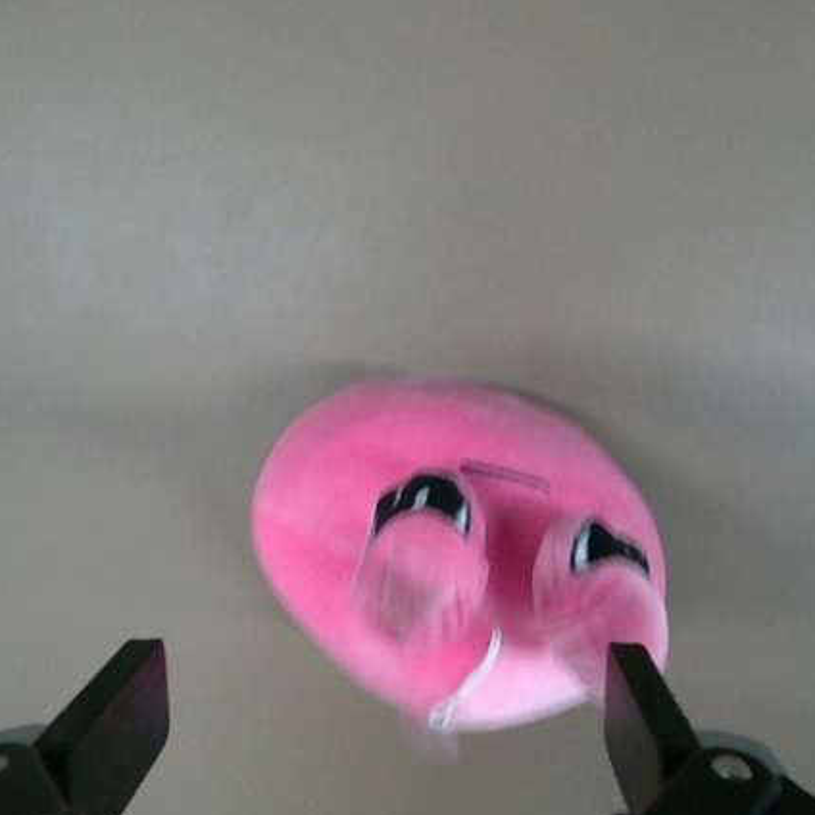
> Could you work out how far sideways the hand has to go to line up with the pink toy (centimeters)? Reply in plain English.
Maybe 1.6 cm right.
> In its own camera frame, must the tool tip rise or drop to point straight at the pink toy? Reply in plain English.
Up, in its own frame.
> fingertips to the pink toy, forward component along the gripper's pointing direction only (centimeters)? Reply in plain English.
Roughly 6.3 cm.
